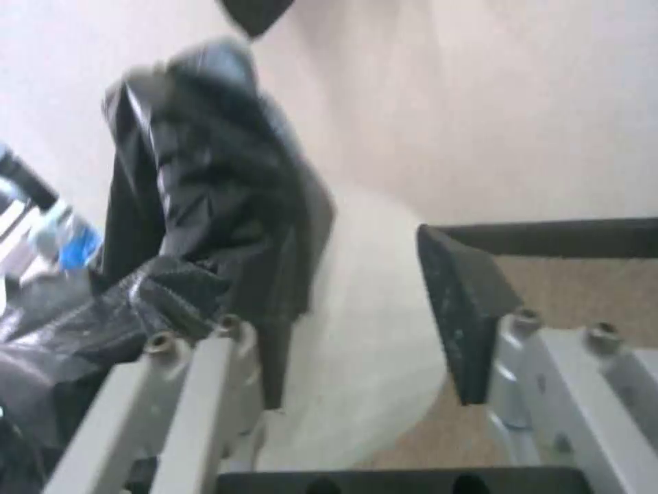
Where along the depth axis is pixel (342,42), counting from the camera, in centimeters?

Its depth is about 48.0 centimeters.

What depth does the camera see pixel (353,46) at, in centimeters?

Approximately 47.7 centimeters.

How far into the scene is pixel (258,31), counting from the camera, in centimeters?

Its depth is about 40.1 centimeters.

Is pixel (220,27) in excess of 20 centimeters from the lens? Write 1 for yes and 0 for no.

1

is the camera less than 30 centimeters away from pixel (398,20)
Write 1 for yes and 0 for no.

0

